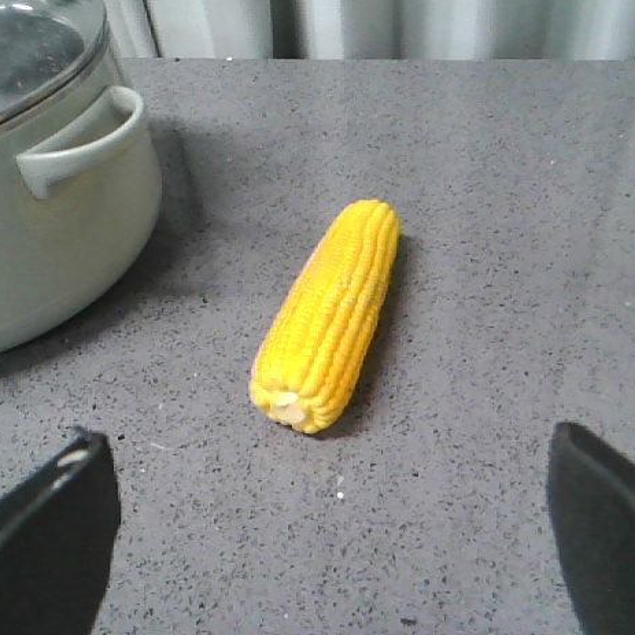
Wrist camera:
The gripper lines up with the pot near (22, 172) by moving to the left.
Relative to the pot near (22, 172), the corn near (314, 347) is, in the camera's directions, 13.0 cm right, 8.0 cm down and 1.3 cm forward.
